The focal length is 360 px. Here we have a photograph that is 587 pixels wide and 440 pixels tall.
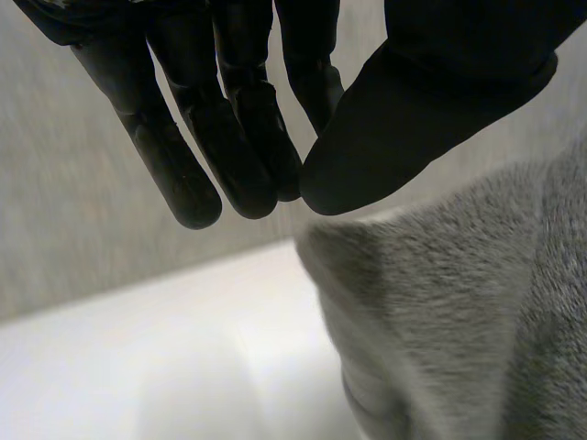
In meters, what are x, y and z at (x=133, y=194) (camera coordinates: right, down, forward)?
(-0.274, -0.048, 0.611)

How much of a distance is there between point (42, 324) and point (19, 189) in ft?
0.718

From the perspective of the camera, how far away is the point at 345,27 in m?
0.661

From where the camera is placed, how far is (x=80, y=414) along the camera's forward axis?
0.412m

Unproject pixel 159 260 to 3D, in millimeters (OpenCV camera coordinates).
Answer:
(-247, 69, 656)

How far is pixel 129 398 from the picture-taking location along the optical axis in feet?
1.398

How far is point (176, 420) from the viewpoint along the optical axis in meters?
0.398

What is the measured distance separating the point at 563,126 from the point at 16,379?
1249 mm

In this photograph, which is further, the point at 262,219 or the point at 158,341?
the point at 262,219

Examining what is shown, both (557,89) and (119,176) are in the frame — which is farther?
(557,89)

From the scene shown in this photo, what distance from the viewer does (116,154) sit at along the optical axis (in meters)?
0.586

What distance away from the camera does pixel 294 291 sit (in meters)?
0.564

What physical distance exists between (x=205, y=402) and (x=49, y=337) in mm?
304

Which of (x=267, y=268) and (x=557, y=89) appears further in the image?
(x=557, y=89)

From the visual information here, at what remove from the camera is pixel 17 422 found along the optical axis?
16.04 inches

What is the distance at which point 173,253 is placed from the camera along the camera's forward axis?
66.1 centimetres

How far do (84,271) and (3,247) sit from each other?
0.121 m

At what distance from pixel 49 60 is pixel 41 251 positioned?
0.978 feet

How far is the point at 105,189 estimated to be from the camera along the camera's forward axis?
593 mm

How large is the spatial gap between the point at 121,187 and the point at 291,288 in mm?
330

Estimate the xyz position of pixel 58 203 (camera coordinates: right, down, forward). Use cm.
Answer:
(-38.0, -3.1, 57.5)
